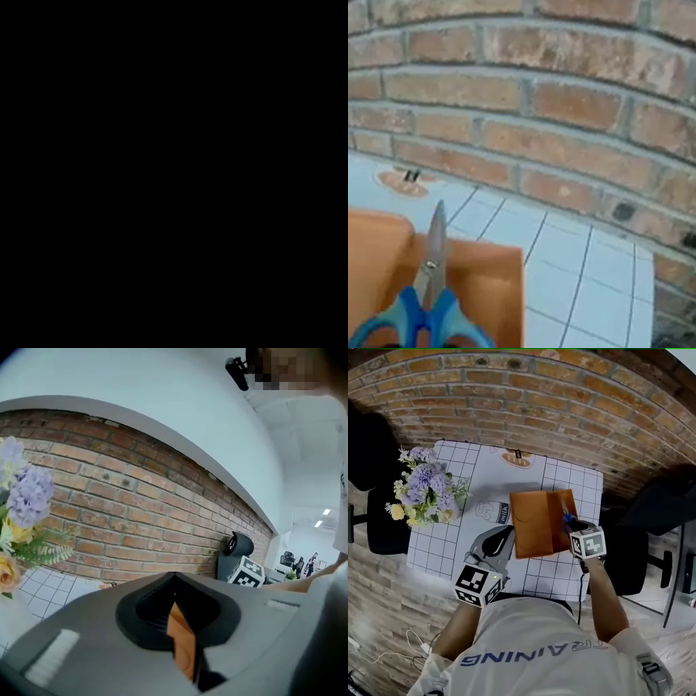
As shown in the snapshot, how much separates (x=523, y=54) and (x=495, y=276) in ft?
0.851

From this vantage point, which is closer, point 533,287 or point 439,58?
point 533,287

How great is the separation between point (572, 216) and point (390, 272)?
27.5 cm

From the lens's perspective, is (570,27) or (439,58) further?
(439,58)

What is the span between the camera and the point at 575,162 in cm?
34.3

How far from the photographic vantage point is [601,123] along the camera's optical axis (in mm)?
313

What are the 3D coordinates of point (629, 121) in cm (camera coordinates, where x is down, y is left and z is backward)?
(-6.2, -12.6, -30.2)

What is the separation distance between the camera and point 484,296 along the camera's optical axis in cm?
22.9

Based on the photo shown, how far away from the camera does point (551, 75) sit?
304 millimetres

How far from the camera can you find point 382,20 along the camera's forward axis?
0.314 m

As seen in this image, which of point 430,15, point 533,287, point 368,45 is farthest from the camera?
point 368,45

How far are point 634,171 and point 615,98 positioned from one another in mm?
91

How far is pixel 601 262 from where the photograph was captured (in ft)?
1.023

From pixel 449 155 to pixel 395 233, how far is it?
0.216 m

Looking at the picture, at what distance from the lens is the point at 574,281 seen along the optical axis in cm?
27.8

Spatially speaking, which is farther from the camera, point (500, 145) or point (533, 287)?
point (500, 145)

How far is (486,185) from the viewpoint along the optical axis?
0.401 metres

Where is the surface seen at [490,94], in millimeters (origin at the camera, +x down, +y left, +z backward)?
(-107, 37, -334)

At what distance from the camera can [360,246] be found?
18.0 cm

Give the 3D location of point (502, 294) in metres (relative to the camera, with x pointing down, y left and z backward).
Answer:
(0.123, 0.014, -0.234)

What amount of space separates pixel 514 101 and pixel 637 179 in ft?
0.600

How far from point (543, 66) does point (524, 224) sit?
0.667ft

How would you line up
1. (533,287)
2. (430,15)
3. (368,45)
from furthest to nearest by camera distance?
1. (368,45)
2. (430,15)
3. (533,287)
